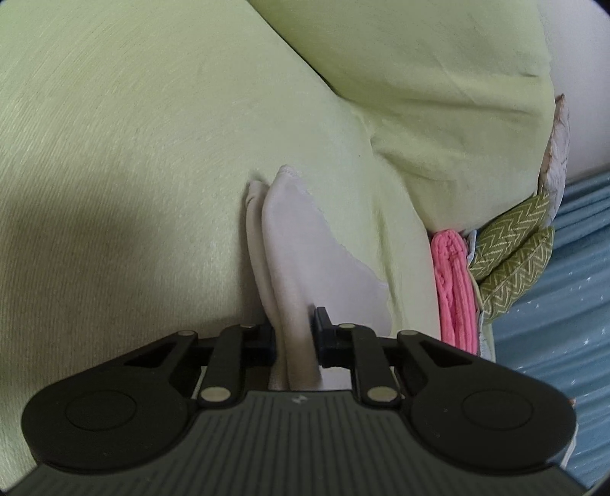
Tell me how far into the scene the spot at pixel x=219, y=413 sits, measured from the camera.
It's roughly 2.1 inches from the lens.
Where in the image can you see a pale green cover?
x=153, y=153
